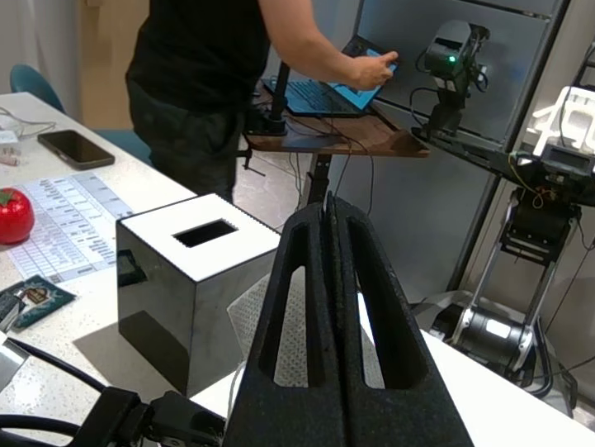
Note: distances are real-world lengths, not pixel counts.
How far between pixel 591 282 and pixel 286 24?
1.082 m

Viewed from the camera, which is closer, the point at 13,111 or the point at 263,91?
the point at 13,111

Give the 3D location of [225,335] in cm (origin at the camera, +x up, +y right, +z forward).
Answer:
(-11.7, -7.7, 54.4)

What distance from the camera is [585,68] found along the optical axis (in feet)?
4.325

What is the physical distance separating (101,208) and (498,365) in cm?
99.0

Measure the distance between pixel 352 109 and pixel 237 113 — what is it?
0.423 meters

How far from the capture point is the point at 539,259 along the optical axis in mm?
1298

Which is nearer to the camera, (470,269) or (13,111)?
(13,111)

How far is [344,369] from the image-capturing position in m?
0.084

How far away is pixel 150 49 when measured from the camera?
119.1 cm

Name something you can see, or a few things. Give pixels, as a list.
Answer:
- bag (293,344)

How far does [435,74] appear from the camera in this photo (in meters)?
1.250

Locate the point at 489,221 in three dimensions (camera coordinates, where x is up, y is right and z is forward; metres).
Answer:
(0.007, 0.563, 1.583)

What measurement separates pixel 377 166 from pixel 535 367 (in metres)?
0.772

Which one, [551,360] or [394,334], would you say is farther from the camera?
[551,360]

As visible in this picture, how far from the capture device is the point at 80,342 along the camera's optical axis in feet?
1.962

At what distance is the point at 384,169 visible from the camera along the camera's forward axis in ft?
5.781

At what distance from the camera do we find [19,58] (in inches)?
83.90
